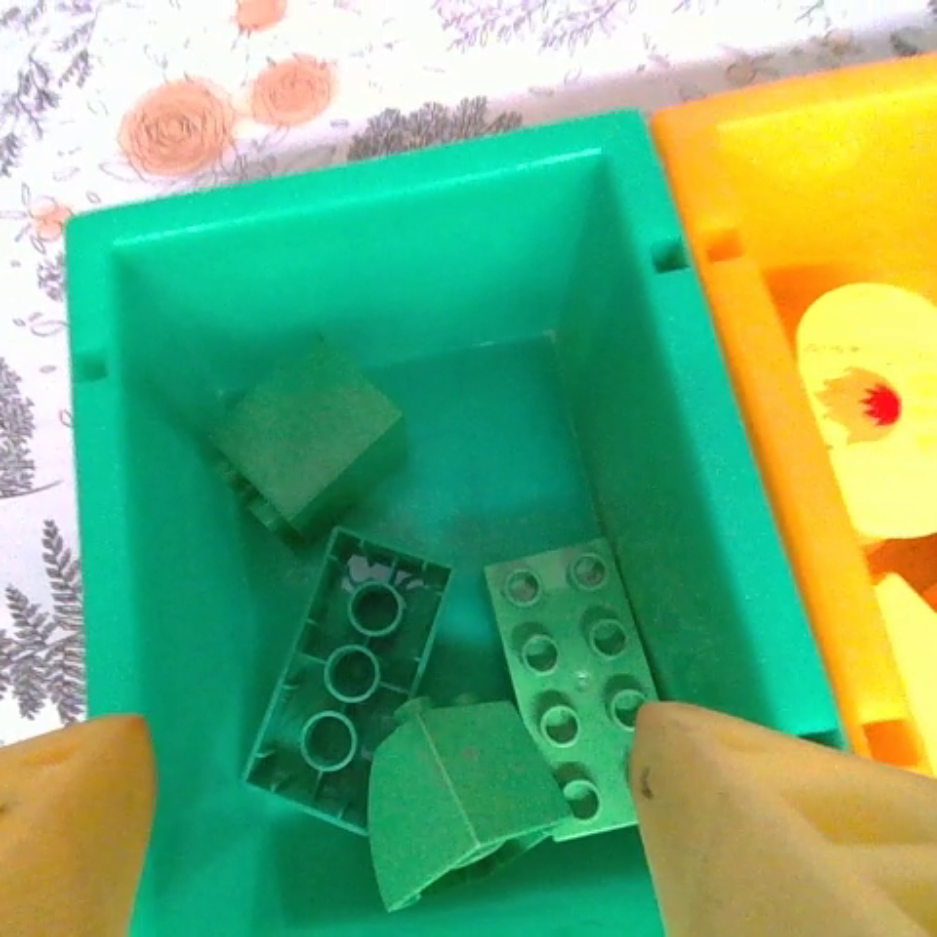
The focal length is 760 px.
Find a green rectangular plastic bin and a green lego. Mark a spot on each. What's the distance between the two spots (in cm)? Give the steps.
Green rectangular plastic bin: at (502, 278), depth ≈ 18.4 cm
Green lego: at (572, 645), depth ≈ 17.8 cm
Gap across the image ≈ 8.9 cm
Depth gap = 18.4 − 17.8 = 0.6 cm
Straight-line distance = √(gap across the image² + depth gap²) = √(8.9² + 0.6²) = 8.9 cm
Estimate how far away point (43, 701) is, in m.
0.206
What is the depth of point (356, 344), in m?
0.204
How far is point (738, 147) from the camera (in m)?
0.154
